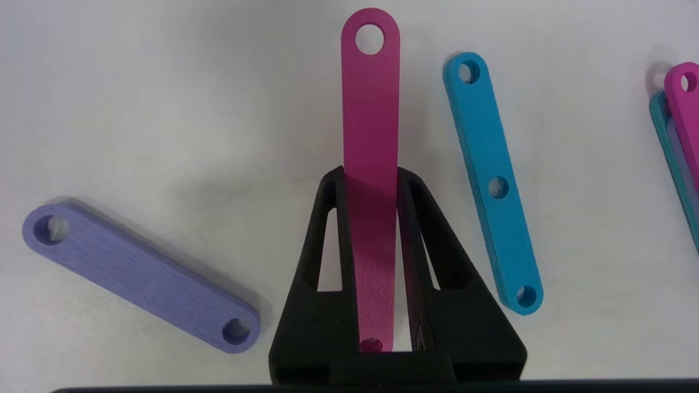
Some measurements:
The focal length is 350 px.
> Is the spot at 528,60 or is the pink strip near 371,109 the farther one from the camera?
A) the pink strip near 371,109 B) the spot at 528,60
B
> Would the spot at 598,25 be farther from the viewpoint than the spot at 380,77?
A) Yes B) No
A
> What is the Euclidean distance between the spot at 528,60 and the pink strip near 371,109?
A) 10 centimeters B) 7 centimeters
A
